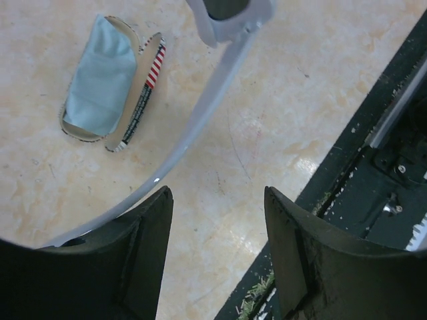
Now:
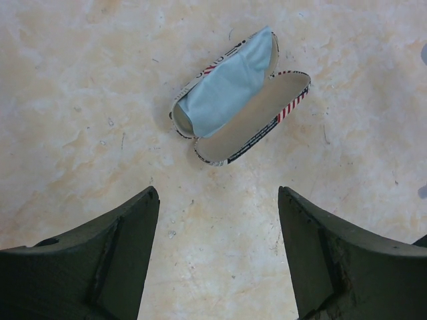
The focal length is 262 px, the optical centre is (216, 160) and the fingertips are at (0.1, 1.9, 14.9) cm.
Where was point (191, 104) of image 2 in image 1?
[72, 114]
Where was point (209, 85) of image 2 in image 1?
[78, 91]
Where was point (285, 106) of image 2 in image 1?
[149, 70]
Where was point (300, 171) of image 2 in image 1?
[210, 114]
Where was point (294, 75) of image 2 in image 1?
[154, 38]
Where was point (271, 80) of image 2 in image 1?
[142, 54]
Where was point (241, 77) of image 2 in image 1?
[105, 68]
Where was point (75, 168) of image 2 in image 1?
[27, 210]
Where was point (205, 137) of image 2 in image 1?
[111, 132]
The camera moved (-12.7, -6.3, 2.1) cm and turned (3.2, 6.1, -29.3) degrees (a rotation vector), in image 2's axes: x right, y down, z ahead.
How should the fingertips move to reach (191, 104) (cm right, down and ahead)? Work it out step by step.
Same point in image 1: (72, 114)
Lens distortion: small
Corrected for the turn = (72, 114) rotated by (-3.2, -6.1, 29.3) degrees = (78, 52)
Disparity in x = 78 - 191 = -113 px
Pixels from centre = 78 - 216 = -138 px
Depth = (focal length × move right - pixels from centre × move ahead) / disparity = (262 × (-12.7) - (-138) × 2.1) / (-113) = (-3327.4 - (-289.8)) / (-113) = -3037.6 / (-113) = 26.9 cm
Right of the camera = (x - centre x) × depth / focal length = (191 - 216) × 26.9 / 262 = -2.6 cm
Down from the camera = (y - centre y) × depth / focal length = (104 - 160) × 26.9 / 262 = -5.7 cm
From the fingertips = (right, down, depth) - fingertips = (-2.6, -5.7, 26.9) - (0.1, 1.9, 14.9) = (-2.7, -7.6, 12.0) cm
Between the fingers? no
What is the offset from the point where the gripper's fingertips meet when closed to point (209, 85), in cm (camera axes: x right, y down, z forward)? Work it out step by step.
Same point in image 1: (78, 91)
Lens distortion: small
Corrected for the turn = (78, 91) rotated by (-3.2, -6.1, 29.3) degrees = (96, 35)
Disparity in x = 96 - 209 = -113 px
Pixels from centre = 96 - 216 = -120 px
Depth = (focal length × move right - pixels from centre × move ahead) / disparity = (262 × (-12.7) - (-120) × 2.1) / (-113) = (-3327.4 - (-252)) / (-113) = -3075.4 / (-113) = 27.2 cm
Right of the camera = (x - centre x) × depth / focal length = (209 - 216) × 27.2 / 262 = -0.7 cm
Down from the camera = (y - centre y) × depth / focal length = (85 - 160) × 27.2 / 262 = -7.8 cm
From the fingertips = (right, down, depth) - fingertips = (-0.7, -7.8, 27.2) - (0.1, 1.9, 14.9) = (-0.8, -9.7, 12.3) cm
Between the fingers? no
